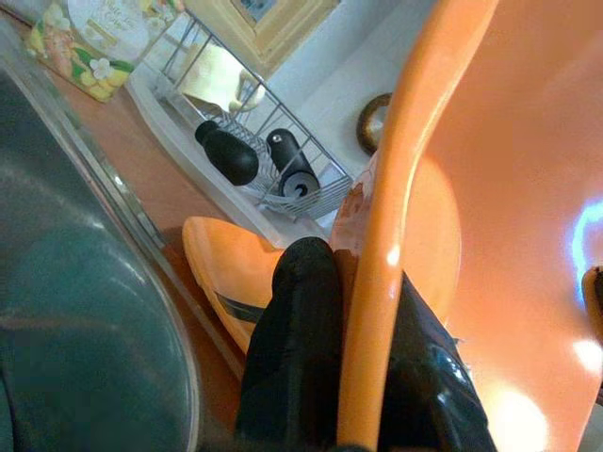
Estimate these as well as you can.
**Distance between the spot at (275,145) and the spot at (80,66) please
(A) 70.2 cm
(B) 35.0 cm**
B

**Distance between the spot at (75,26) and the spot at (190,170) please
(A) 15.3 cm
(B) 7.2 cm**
A

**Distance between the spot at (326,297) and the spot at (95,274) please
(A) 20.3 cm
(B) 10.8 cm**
A

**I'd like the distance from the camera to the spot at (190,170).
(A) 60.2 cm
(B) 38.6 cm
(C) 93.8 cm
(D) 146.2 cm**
B

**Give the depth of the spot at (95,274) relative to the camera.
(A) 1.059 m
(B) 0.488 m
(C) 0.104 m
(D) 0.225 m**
D

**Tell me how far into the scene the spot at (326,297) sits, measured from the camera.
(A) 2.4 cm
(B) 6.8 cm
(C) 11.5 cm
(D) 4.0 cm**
B

